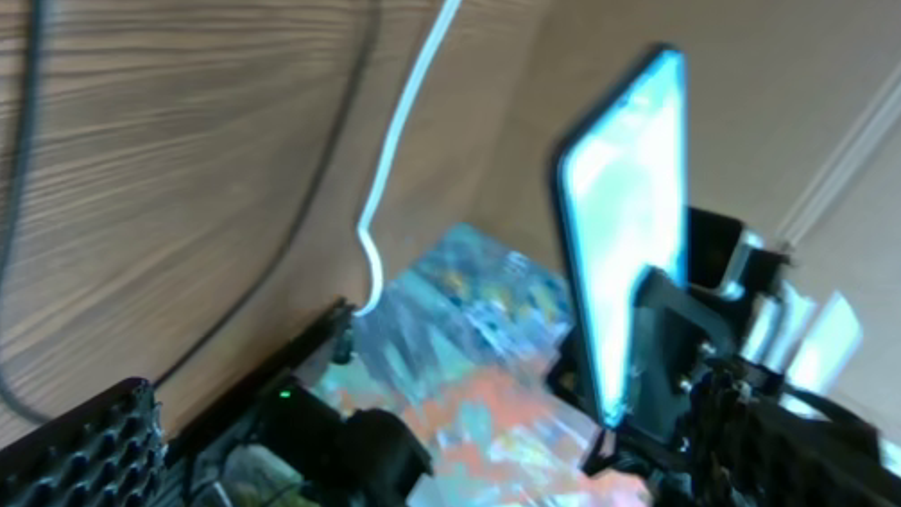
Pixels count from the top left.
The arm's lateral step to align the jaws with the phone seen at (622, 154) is 7.2 centimetres right.
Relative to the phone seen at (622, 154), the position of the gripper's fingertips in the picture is lower.
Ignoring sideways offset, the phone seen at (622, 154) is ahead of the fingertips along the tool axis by 10.9 centimetres.
